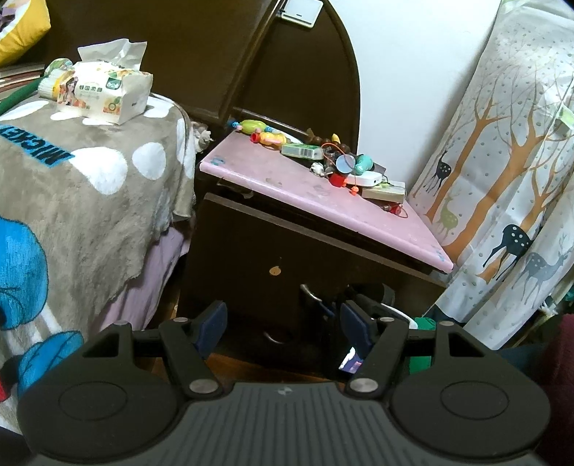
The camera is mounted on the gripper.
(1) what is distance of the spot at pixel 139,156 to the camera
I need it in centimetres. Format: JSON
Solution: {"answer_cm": 30.5}
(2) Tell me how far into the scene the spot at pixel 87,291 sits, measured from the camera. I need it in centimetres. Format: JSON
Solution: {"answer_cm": 21.0}
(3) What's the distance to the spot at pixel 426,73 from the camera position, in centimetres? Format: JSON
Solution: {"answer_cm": 60.5}
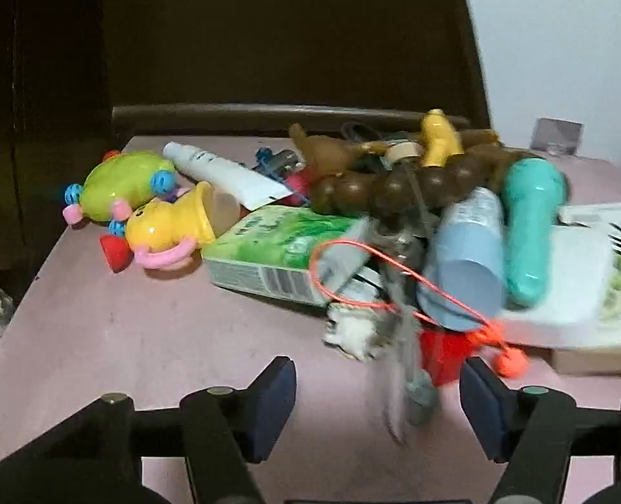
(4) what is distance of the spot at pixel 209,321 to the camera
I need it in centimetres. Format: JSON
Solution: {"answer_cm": 23.4}
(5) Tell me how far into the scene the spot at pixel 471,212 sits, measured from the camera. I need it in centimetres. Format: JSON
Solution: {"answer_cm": 20.5}
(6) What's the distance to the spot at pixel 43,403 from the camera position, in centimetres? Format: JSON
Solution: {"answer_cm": 18.8}
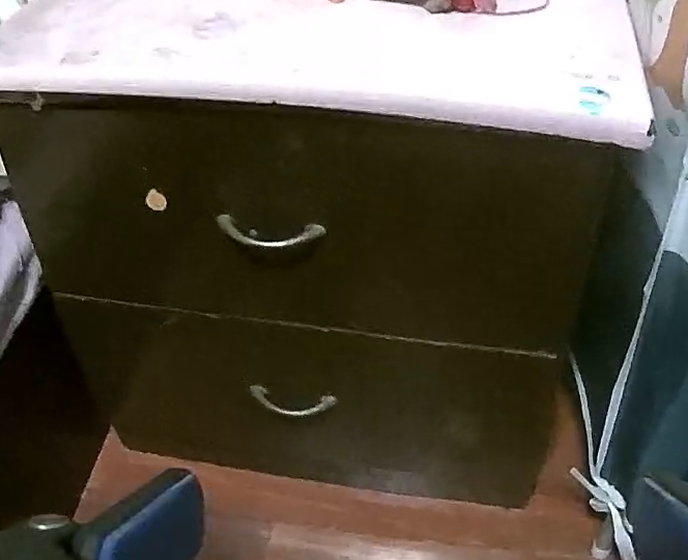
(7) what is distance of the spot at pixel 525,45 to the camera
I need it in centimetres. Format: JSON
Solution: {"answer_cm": 47.7}
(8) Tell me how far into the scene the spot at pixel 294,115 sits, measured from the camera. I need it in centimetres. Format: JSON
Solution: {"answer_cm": 46.9}
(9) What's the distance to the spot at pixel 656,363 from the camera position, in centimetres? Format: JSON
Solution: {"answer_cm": 53.4}
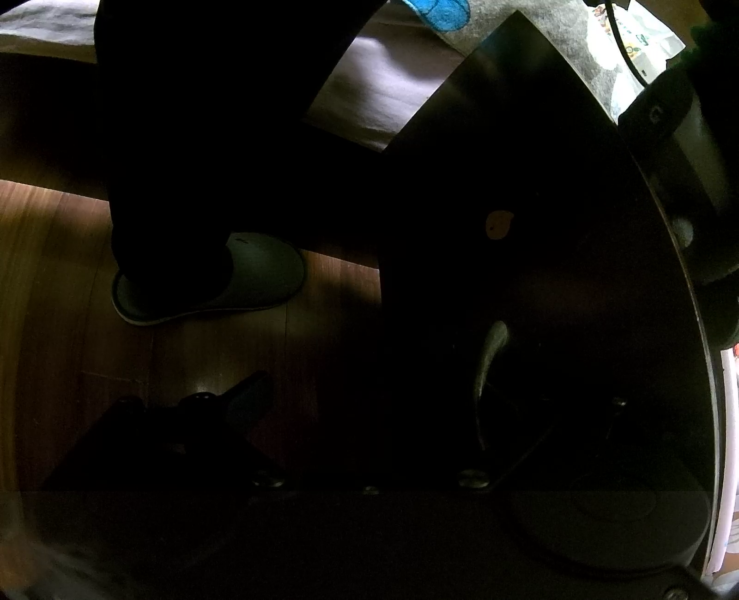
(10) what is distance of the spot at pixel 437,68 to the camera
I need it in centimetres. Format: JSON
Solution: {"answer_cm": 24.8}
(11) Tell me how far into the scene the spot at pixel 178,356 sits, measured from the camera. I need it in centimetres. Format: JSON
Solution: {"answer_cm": 35.3}
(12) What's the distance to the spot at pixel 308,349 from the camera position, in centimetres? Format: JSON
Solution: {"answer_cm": 45.1}
